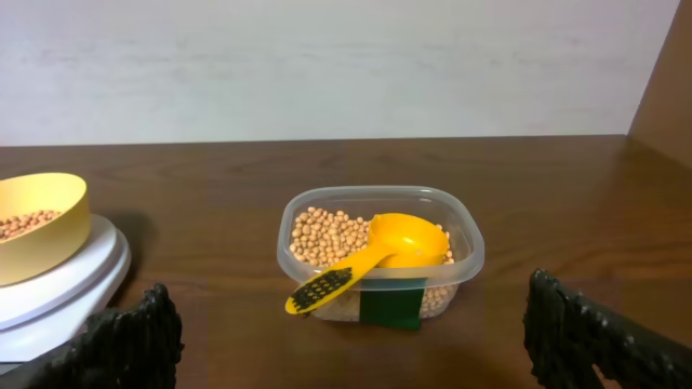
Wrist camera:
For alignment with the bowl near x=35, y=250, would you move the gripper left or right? left
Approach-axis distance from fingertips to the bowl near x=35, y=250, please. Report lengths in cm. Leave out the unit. 14.7
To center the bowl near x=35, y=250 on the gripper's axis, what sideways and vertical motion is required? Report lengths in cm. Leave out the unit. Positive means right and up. -23.3, -7.7
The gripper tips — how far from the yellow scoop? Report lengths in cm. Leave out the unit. 18.1
